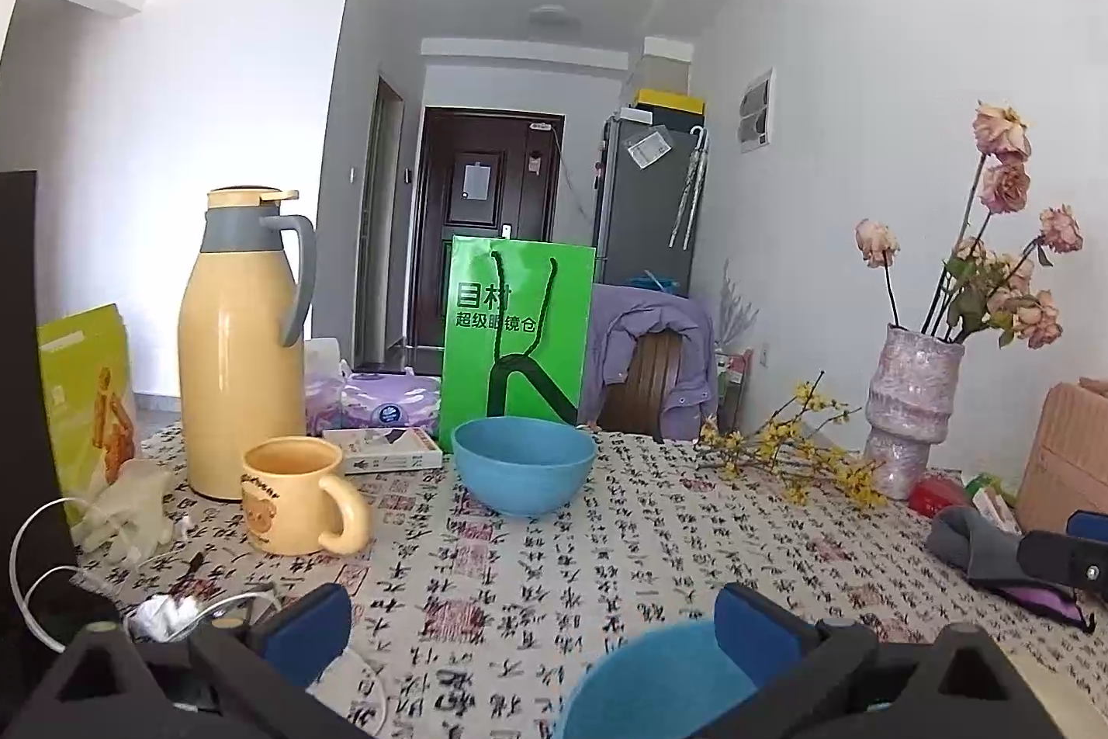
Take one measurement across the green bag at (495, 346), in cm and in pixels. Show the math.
Real size: about 16.9 cm
Endpoints: (445, 343), (584, 354)
Apparent size = sqrt((584 - 445)^2 + (354 - 343)^2) = 139 px
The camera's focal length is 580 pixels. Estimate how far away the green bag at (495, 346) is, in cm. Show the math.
Depth = focal length * real size / apparent size = 580 * 16.9 / 139 = 70.5 cm
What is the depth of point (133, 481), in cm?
47.2
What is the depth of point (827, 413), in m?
1.575
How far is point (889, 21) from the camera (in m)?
1.074
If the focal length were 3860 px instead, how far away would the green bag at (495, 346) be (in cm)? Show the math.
Depth = focal length * real size / apparent size = 3860 * 16.9 / 139 = 469.3 cm
